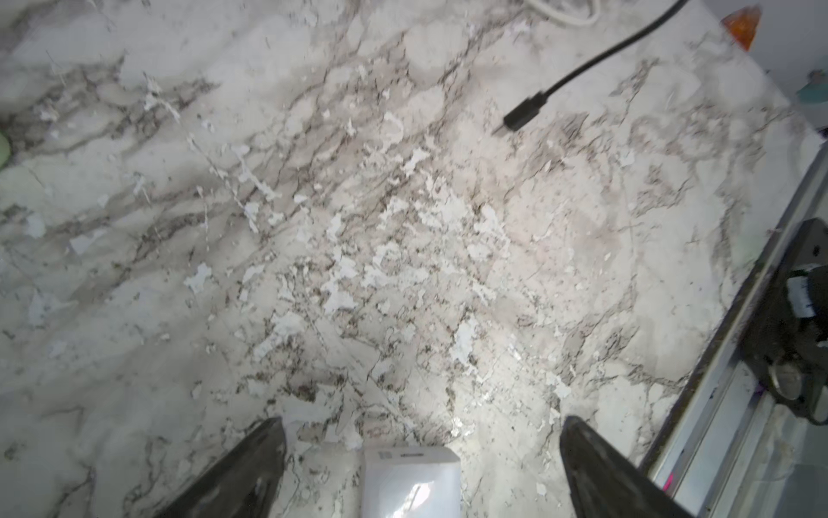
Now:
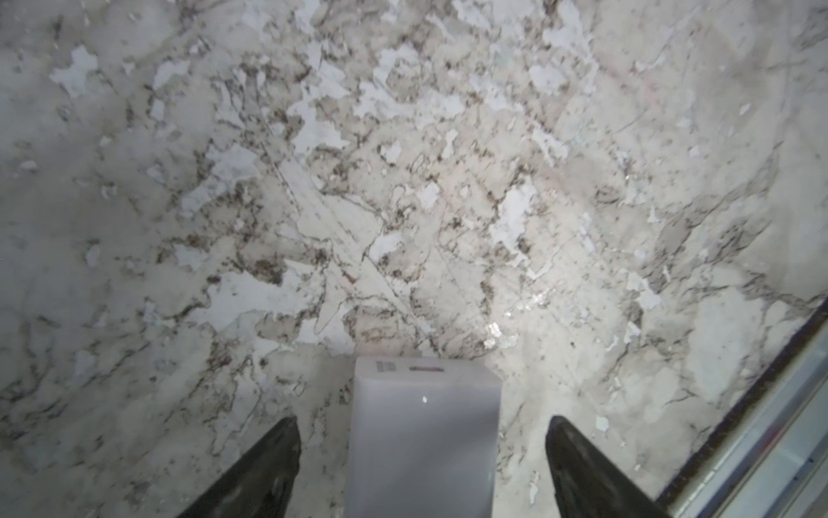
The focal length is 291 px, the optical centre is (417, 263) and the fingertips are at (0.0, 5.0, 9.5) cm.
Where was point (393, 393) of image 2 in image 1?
[390, 474]
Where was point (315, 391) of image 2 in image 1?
[335, 478]
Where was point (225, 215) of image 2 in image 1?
[281, 357]
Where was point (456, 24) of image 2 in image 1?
[421, 226]
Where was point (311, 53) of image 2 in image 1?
[335, 252]
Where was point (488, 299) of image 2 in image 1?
[452, 399]
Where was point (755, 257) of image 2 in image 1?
[633, 353]
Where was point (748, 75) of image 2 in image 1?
[606, 235]
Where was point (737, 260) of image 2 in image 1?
[620, 356]
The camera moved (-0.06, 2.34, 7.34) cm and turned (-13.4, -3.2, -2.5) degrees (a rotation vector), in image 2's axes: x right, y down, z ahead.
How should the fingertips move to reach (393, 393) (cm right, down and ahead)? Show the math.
Same point in image 1: (390, 474)
Lens distortion: small, but non-square pixels can throw off triangulation
Depth by eye: about 8.3 cm
Right of the camera: about -0.7 cm
Down from the camera: about 3.4 cm
Offset = (right, down, depth) - fingertips = (-0.7, 3.4, 8.3) - (0.0, 5.0, 9.5) = (-0.7, -1.6, -1.2) cm
Would closing now pinch that exact spot? no
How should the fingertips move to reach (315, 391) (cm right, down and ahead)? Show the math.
Same point in image 1: (335, 478)
Lens distortion: small
Corrected for the turn = (335, 478) rotated by (13.4, 3.2, 2.5) degrees = (355, 382)
Parallax in x = 355 - 315 = 40 px
Pixels from centre = 355 - 417 = -62 px
Depth = (focal length * move right - pixels from centre * move ahead) / parallax = (291 * (-0.06) - (-62) * 7.34) / 40 = (-17.46 - (-455.08)) / 40 = 437.62 / 40 = 10.9 cm
Right of the camera: about -3.9 cm
Down from the camera: about 4.5 cm
Offset = (right, down, depth) - fingertips = (-3.9, 4.5, 10.9) - (0.0, 5.0, 9.5) = (-3.9, -0.5, 1.4) cm
Would closing now pinch that exact spot? maybe
